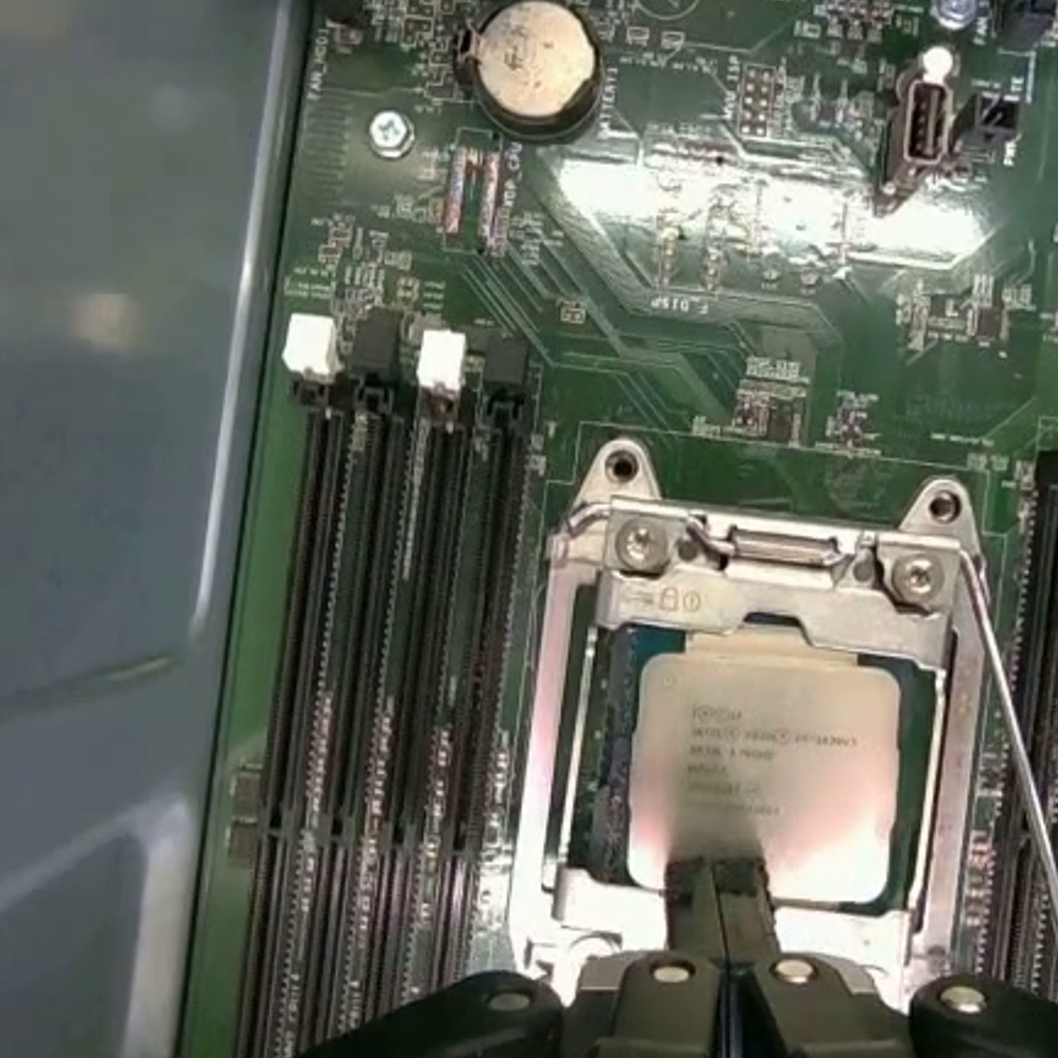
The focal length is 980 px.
How far apart, point to point, are the green motherboard @ x=686, y=270 and the thin lever rod @ x=1034, y=811?
4.3 inches
What would you say the width of the round coin-cell battery is?
0.9 inches
For the log: distance between the round coin-cell battery @ x=540, y=64 and the cpu @ x=770, y=748?
4.7 inches
Can you tell how far the thin lever rod is from the camera?
6.5 inches
